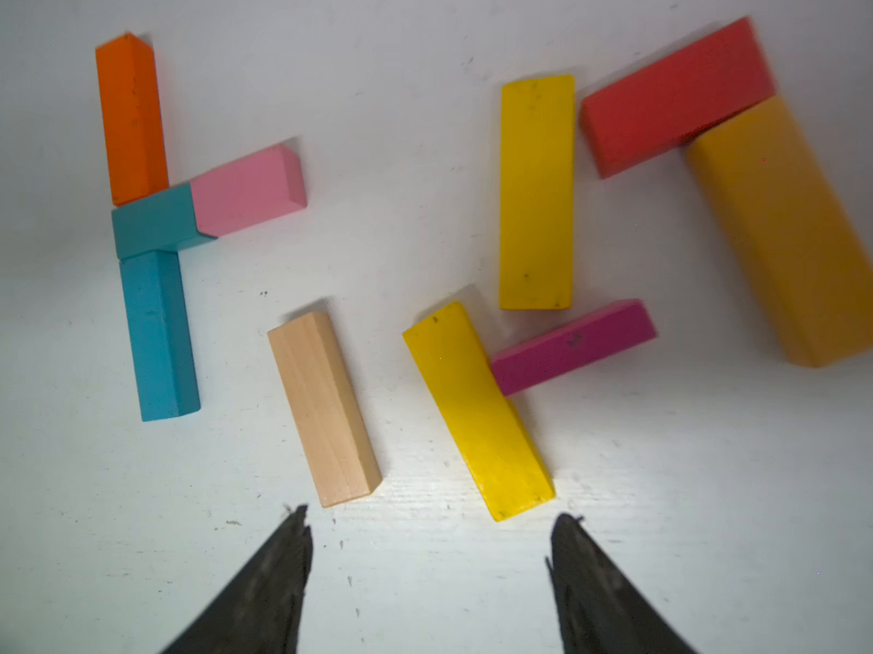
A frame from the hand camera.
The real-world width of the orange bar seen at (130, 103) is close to 31 millimetres.
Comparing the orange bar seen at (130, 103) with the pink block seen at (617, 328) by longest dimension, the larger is the orange bar.
